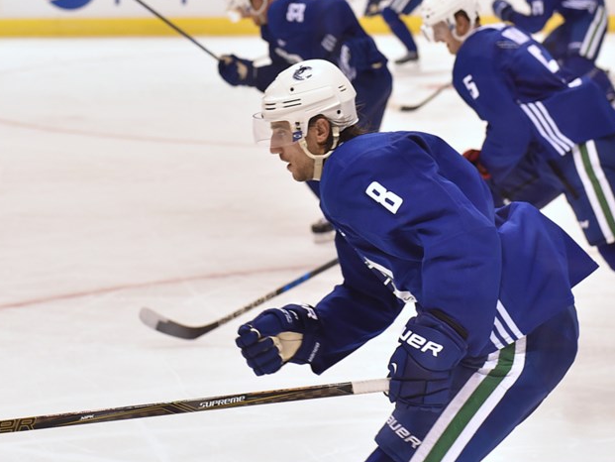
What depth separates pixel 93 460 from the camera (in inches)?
255

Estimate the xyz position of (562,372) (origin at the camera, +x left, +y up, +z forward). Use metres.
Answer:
(-0.41, -0.23, 4.65)

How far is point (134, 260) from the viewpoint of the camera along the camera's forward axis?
33.9 ft

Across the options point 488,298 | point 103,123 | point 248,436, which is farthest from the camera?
point 103,123

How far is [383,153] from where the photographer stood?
4.24 meters

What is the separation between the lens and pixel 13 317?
29.1 feet

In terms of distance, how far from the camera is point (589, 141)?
8057mm

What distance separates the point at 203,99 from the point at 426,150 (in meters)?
14.1

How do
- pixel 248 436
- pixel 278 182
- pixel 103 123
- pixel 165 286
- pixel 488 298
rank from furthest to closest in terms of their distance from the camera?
pixel 103 123
pixel 278 182
pixel 165 286
pixel 248 436
pixel 488 298

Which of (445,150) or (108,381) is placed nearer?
(445,150)

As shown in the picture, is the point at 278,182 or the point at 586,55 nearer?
the point at 278,182

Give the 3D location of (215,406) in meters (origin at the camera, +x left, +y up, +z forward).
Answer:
(0.15, -0.29, 4.84)

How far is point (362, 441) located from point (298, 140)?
2261 millimetres

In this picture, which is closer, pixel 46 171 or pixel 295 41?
pixel 295 41

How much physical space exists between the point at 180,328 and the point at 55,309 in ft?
2.85

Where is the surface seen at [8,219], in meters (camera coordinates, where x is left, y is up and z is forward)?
(1.20, 0.05, 11.67)

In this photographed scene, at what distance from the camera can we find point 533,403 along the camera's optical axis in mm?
4611

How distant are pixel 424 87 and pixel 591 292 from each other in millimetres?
10478

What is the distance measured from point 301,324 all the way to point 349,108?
53 centimetres

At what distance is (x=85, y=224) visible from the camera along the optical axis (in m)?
11.5

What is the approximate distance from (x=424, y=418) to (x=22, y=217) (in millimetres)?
7372

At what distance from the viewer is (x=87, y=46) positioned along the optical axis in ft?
79.2

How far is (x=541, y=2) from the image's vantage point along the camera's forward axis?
1720cm
